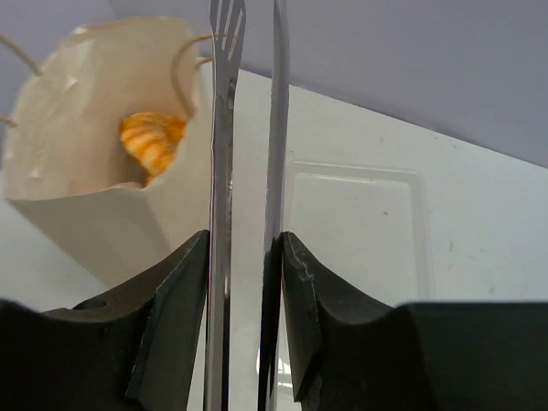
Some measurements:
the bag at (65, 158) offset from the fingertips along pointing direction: 22.8 centimetres
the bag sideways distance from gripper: left: 23.1 centimetres
